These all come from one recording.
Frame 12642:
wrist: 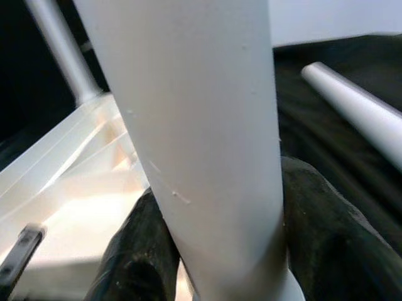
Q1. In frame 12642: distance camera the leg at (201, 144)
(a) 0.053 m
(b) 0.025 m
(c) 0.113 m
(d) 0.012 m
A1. a

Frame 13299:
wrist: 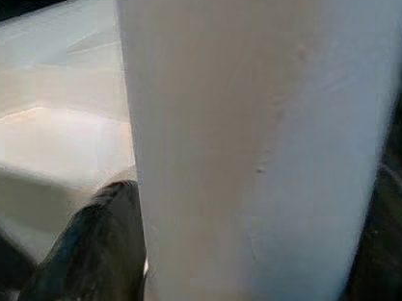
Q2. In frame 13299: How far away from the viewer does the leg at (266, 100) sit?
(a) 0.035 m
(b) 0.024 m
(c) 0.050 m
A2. c

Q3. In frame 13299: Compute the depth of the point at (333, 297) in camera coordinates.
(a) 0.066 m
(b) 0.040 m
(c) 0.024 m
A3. a

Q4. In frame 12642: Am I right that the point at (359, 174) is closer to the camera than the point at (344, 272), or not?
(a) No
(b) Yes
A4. a

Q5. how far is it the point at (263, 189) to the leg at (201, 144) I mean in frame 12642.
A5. 0.019 m

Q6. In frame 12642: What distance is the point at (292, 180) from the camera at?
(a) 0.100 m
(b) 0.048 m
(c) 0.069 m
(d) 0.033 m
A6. c

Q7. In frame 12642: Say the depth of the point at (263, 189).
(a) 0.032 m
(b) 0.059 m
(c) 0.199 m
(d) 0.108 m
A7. b

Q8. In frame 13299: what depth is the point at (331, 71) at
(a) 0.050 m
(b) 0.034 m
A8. a

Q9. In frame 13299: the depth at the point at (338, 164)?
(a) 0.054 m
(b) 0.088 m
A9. a

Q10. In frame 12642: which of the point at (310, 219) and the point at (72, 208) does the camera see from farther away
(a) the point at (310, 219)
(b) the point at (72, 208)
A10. b

